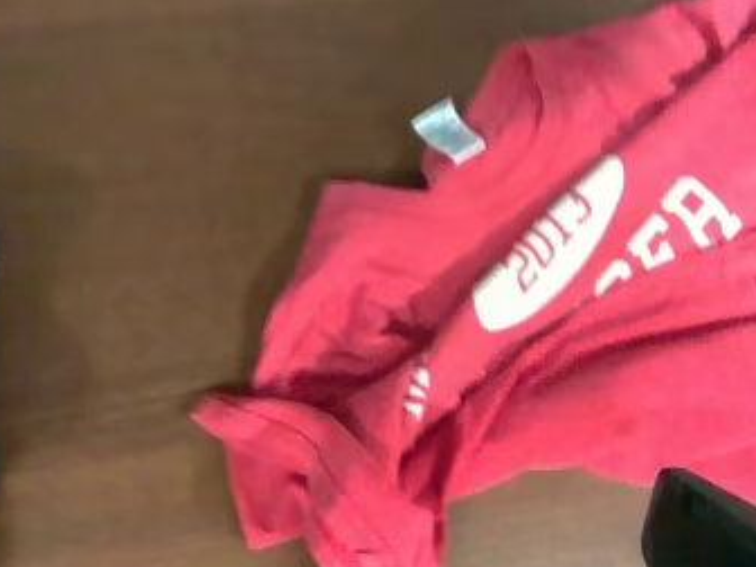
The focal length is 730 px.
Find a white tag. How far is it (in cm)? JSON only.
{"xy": [442, 129], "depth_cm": 45.7}
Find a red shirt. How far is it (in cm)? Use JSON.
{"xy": [691, 286], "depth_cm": 46.4}
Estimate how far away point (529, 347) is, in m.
0.44
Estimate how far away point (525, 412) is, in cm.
42.3
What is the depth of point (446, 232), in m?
0.45
